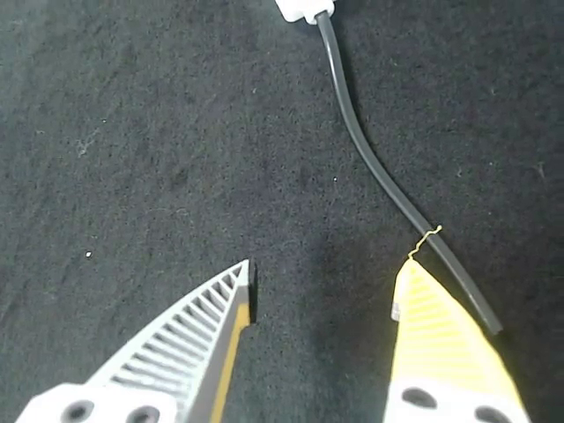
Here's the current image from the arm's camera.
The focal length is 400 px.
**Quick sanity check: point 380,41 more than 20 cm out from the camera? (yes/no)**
no

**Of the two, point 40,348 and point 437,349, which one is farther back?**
point 40,348

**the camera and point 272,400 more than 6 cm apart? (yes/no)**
yes

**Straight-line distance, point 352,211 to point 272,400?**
7.6 cm

